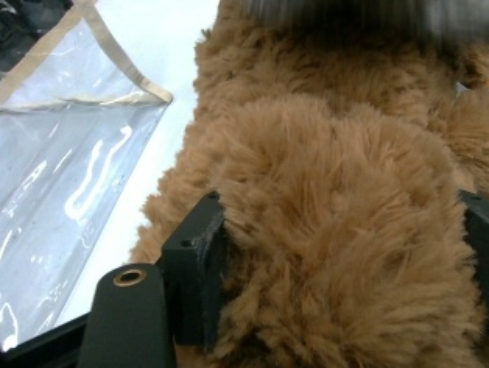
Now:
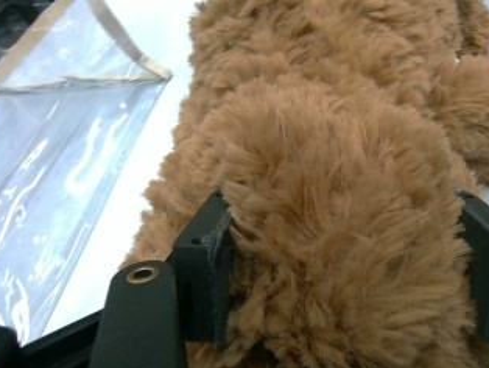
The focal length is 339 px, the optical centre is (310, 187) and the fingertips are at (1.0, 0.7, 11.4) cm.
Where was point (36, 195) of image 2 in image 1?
[34, 218]
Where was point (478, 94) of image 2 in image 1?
[476, 129]
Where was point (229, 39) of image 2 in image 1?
[233, 68]
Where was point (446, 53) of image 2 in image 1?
[445, 89]
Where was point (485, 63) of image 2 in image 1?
[484, 98]
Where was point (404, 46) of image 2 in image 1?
[404, 79]
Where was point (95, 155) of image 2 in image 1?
[95, 177]
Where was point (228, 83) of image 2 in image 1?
[230, 110]
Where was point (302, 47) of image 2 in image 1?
[304, 78]
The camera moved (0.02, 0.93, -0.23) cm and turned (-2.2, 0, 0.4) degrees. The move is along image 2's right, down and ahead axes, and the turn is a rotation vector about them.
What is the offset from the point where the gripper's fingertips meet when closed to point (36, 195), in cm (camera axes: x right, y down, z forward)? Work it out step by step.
In image 1: (34, 218)
Lens distortion: small
Corrected for the turn = (34, 218) rotated by (2.2, 0, -0.4) degrees = (35, 207)
Parallax in y = 207 − 195 = 12 px
Pixels from centre = 207 − 187 = 20 px
Depth = (focal length × move down − pixels from centre × move ahead) / parallax = (339 × 0.93 − 20 × (-0.23)) / 12 = (315.27 − (-4.6)) / 12 = 319.87 / 12 = 26.7 cm
Right of the camera ≈ -21.8 cm
Down from the camera ≈ 0.7 cm
Offset = (right, down, depth) − fingertips = (-21.8, 0.7, 26.7) − (1.0, 0.7, 11.4) = (-22.8, 0.0, 15.3) cm
Between the fingers? no
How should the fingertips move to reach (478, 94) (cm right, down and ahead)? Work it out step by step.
In image 1: (476, 129)
Lens distortion: small
Corrected for the turn = (476, 129) rotated by (2.2, 0, -0.4) degrees = (477, 114)
Parallax in y = 114 − 94 = 20 px
Pixels from centre = 114 − 187 = -73 px
Depth = (focal length × move down − pixels from centre × move ahead) / parallax = (339 × 0.93 − (-73) × (-0.23)) / 20 = (315.27 − 16.79) / 20 = 298.48 / 20 = 14.9 cm
Right of the camera = (x − centre x) × depth / focal length = (478 − 310) × 14.9 / 339 = 7.4 cm
Down from the camera = (y − centre y) × depth / focal length = (94 − 187) × 14.9 / 339 = -4.1 cm
Offset = (right, down, depth) − fingertips = (7.4, -4.1, 14.9) − (1.0, 0.7, 11.4) = (6.4, -4.8, 3.5) cm
Between the fingers? no
